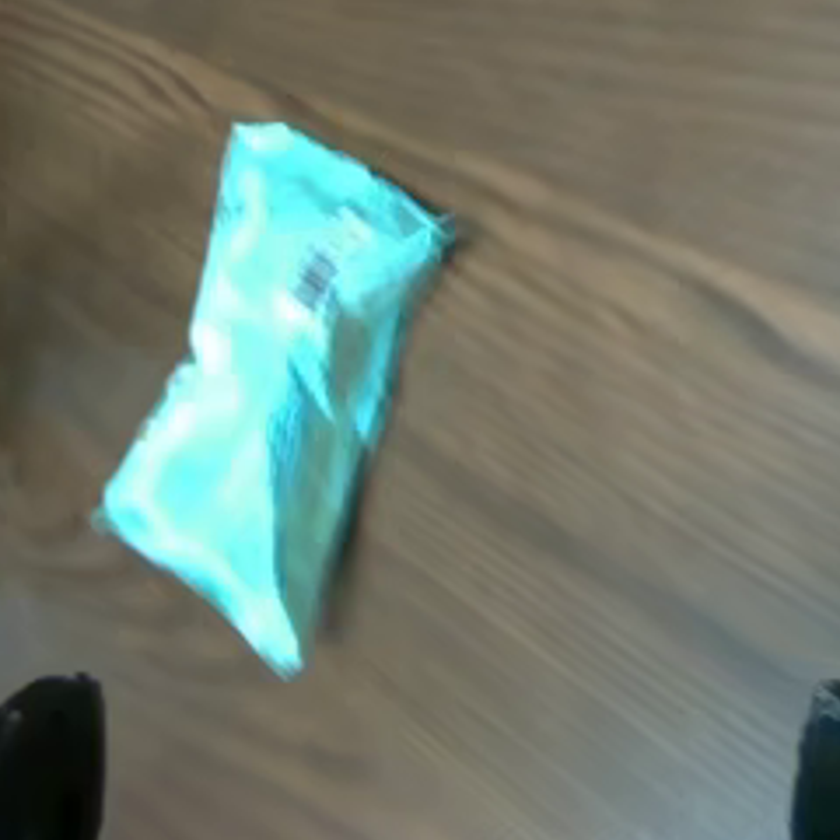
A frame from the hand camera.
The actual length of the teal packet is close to 122 mm.
